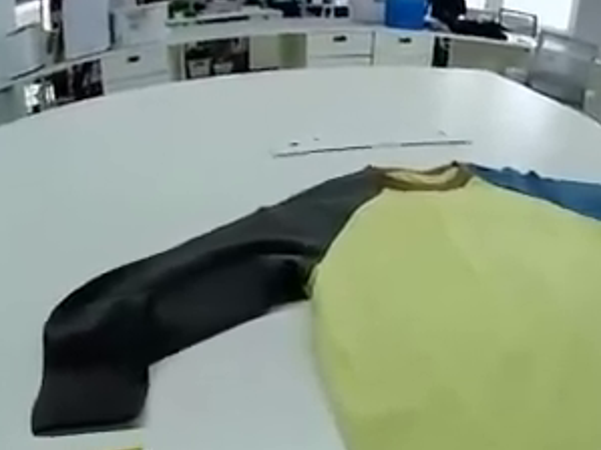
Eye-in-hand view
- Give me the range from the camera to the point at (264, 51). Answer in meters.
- About 4.443 m.
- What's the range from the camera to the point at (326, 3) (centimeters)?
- About 507.8 cm.
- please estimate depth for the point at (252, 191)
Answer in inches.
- About 18.4 in.
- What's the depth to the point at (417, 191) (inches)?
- About 17.5 in.
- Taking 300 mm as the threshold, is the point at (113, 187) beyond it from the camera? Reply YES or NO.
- YES.
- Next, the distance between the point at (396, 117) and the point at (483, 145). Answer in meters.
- About 0.170 m.
